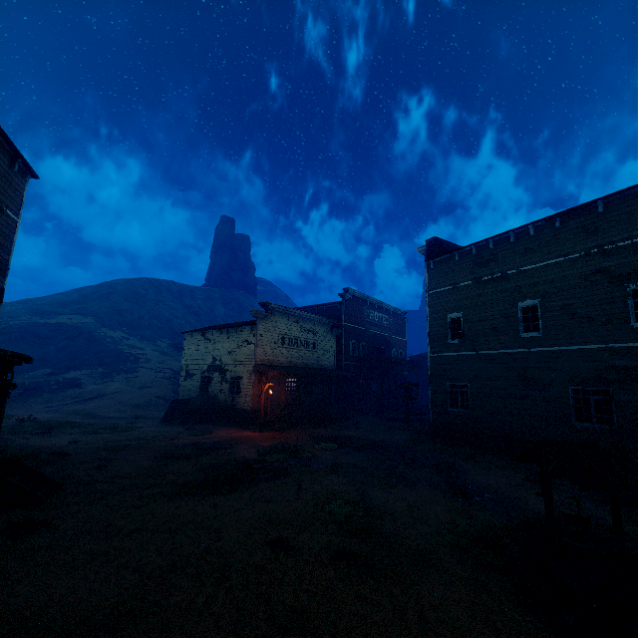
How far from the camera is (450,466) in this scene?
13.2 metres

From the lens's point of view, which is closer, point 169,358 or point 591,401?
point 591,401

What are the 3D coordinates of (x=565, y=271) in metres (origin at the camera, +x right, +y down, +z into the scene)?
(11.00, -2.11, 14.23)

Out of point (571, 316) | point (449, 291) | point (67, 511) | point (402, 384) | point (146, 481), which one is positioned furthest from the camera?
point (402, 384)

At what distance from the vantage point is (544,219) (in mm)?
15055

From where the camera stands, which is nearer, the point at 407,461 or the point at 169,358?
the point at 407,461

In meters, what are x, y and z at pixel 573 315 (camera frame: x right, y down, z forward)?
(10.99, -0.15, 13.77)

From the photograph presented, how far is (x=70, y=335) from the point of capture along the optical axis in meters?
45.2

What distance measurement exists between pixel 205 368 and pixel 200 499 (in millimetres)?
19079

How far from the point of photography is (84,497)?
28.0ft

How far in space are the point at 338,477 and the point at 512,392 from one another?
32.8 ft

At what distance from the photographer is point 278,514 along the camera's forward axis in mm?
7875

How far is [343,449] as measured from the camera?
15742mm

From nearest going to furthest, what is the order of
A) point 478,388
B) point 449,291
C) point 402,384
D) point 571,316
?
1. point 571,316
2. point 478,388
3. point 449,291
4. point 402,384

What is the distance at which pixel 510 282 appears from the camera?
1619 cm

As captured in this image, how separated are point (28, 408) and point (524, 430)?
3625 centimetres

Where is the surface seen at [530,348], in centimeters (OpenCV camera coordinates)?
(999, 139, 1505)

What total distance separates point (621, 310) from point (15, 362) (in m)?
20.9

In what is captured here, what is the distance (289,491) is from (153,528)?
3.76 metres

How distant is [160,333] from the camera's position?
5847 cm

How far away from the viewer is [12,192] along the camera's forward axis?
11969 mm

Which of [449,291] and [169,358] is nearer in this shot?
[449,291]

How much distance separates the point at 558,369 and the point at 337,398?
20.6 metres
